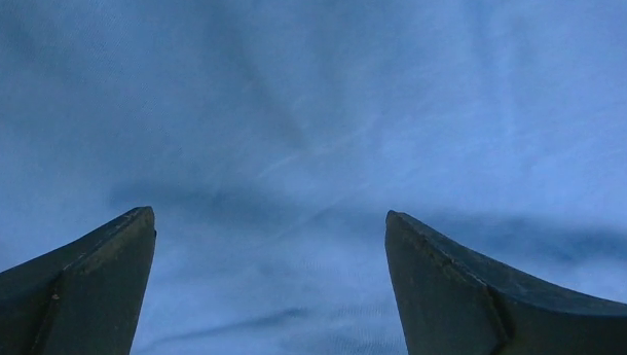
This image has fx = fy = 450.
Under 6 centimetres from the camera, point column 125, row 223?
nope
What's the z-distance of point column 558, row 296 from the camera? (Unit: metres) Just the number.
0.080
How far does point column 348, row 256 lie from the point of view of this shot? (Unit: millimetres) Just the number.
235
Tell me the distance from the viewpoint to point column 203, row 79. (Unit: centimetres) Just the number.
16.1
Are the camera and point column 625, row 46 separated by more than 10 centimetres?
yep
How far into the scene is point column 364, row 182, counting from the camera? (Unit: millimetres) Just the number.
202
